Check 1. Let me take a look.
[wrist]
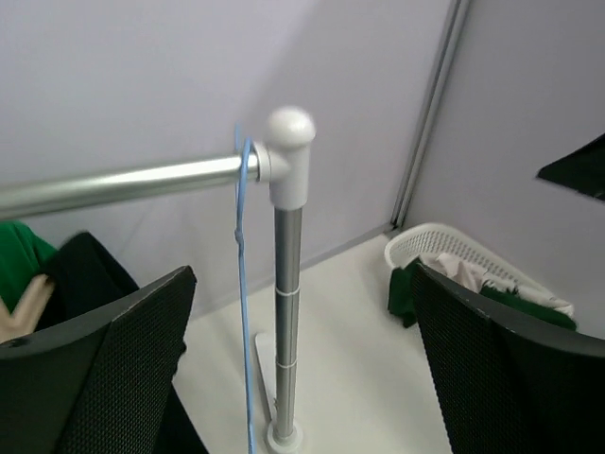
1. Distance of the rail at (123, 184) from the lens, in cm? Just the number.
19.4
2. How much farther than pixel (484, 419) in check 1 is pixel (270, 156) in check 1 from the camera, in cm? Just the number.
12.4
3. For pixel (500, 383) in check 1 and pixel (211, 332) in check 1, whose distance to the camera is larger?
pixel (211, 332) in check 1
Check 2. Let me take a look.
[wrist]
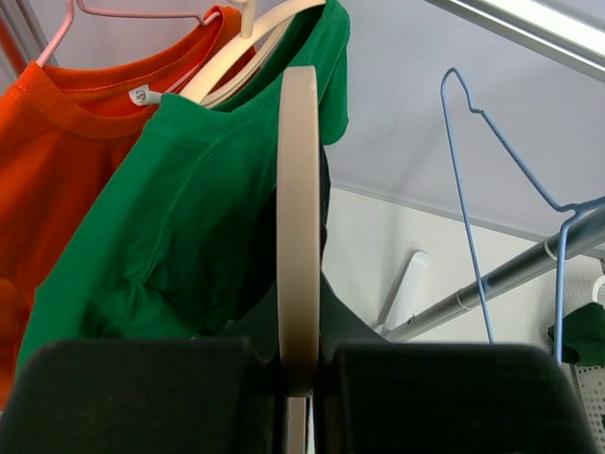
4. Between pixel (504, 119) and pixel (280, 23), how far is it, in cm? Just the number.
42.8
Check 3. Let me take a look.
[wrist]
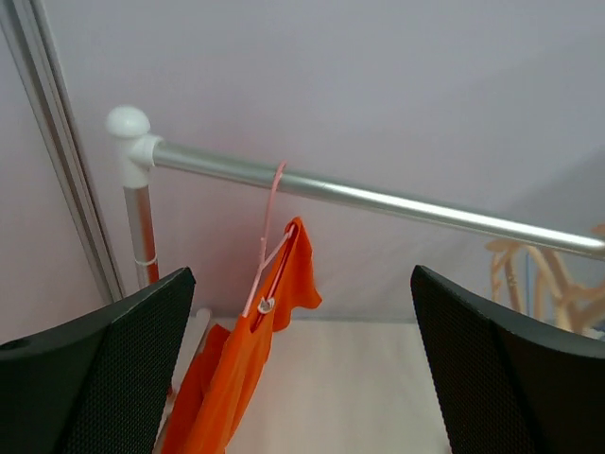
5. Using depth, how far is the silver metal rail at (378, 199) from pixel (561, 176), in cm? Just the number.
49.4
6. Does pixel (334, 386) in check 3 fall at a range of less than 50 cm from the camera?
Nope
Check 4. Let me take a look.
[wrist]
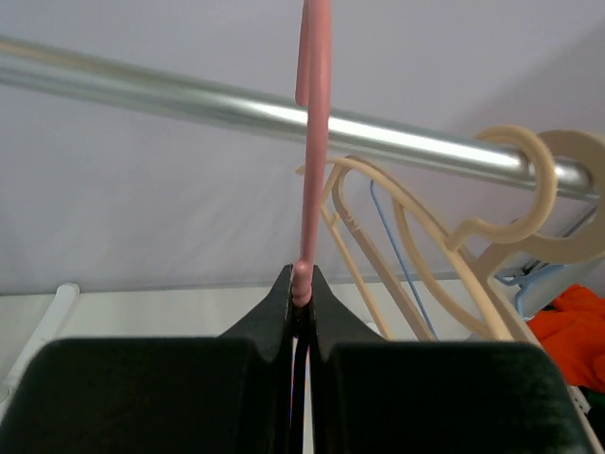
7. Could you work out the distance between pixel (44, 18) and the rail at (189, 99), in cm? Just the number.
29.3
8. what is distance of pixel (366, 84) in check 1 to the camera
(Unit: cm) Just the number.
66.1
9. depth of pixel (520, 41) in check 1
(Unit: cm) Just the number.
63.2
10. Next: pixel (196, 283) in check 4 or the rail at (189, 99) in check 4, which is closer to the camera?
rail at (189, 99) in check 4
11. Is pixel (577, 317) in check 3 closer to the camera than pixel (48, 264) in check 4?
Yep
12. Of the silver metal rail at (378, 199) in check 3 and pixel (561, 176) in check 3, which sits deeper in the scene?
pixel (561, 176) in check 3
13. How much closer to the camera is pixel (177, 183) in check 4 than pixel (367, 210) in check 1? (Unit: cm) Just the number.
40.1
